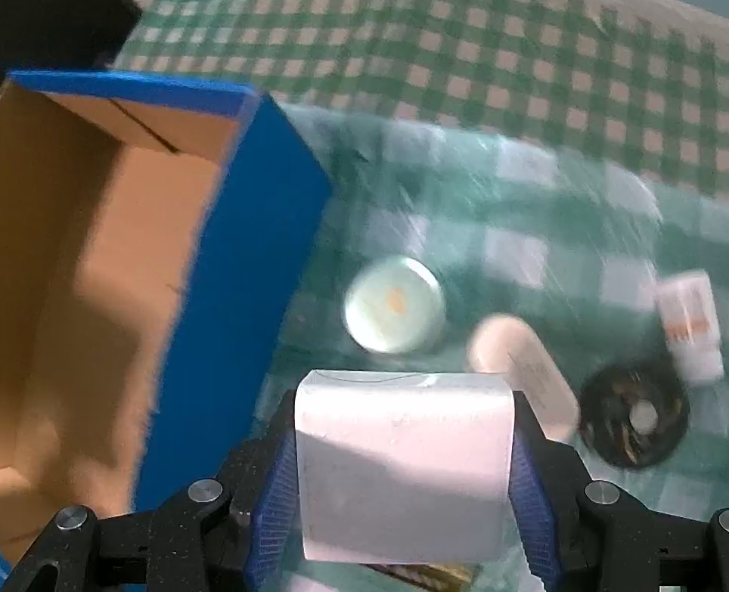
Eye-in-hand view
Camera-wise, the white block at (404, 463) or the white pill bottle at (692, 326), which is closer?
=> The white block
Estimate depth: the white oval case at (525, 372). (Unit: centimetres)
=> 21.4 centimeters
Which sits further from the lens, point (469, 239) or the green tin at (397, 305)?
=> Point (469, 239)
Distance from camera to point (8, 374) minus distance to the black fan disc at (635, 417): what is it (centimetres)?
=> 9.7 centimeters
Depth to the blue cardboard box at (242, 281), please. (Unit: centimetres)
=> 20.3 centimeters
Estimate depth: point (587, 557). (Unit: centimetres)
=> 6.0 centimeters
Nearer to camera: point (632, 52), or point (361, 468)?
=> Point (361, 468)
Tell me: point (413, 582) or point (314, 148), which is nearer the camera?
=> Point (413, 582)
